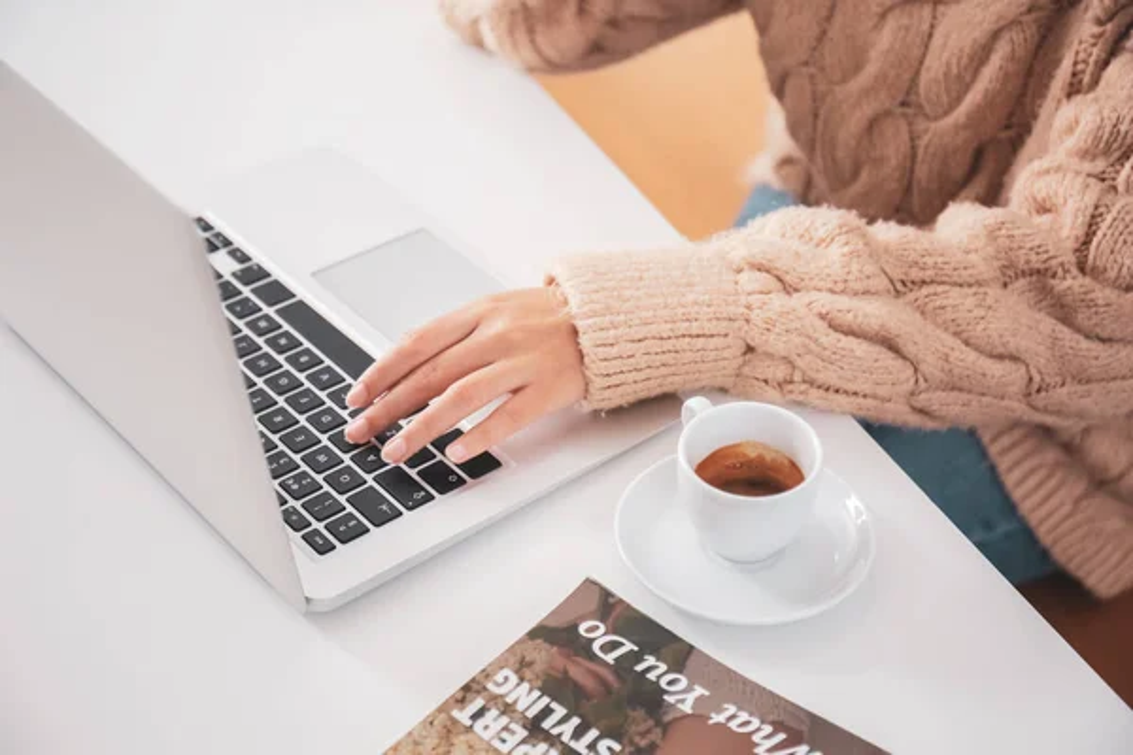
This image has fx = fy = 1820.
Question: Depth reading at the white saucer?
[A] 152.7 centimetres
[B] 269.3 centimetres
[C] 86.6 centimetres
Answer: C

Question: If I drew a straight line from the laptop key at <325, 338> to the white coffee cup at <743, 512>, how long would it be?
[A] 27.1 centimetres
[B] 53.6 centimetres
[C] 13.8 centimetres
[D] 7.0 centimetres
Answer: A

Question: Check the photo: how much farther is the laptop key at <325, 338> than the white coffee cup at <743, 512>?
[A] 8.0 centimetres
[B] 14.7 centimetres
Answer: B

Question: Give me the range from the camera to the spot at pixel <17, 616>.
[A] 203.5 centimetres
[B] 85.2 centimetres
[C] 314.4 centimetres
[D] 131.7 centimetres
Answer: B

Question: So how far away from us is the sweater cuff at <654, 321> in this picture?
[A] 95.8 centimetres
[B] 374.4 centimetres
[C] 189.4 centimetres
Answer: A

Question: Measured from the camera, is the spot at pixel <422, 438> farther than the spot at pixel <191, 255>?
[A] No
[B] Yes
Answer: B

Question: What distance is the spot at pixel <50, 561> from the camera at?
[A] 19.9 centimetres
[B] 53.5 centimetres
[C] 87.6 centimetres
[D] 32.6 centimetres
Answer: C

